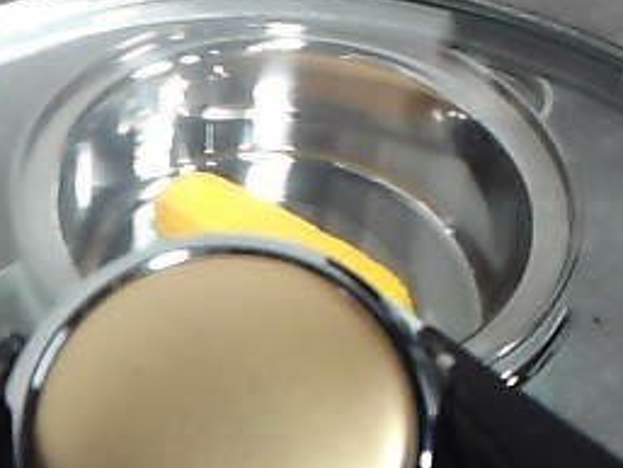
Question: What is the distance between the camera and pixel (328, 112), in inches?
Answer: 21.2 inches

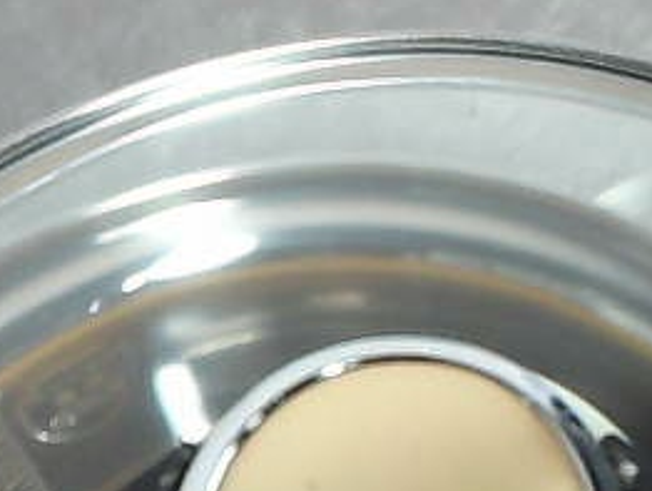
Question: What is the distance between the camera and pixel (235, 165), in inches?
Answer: 7.3 inches

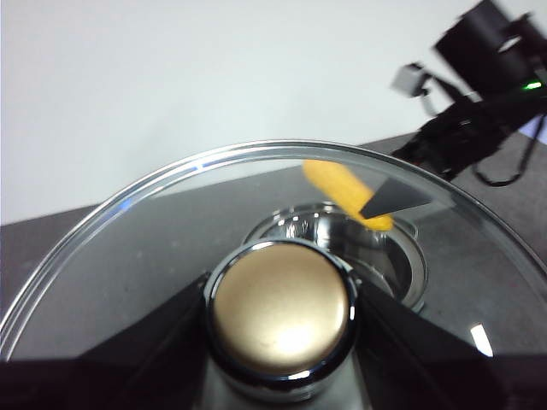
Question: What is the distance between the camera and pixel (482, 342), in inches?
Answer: 21.3 inches

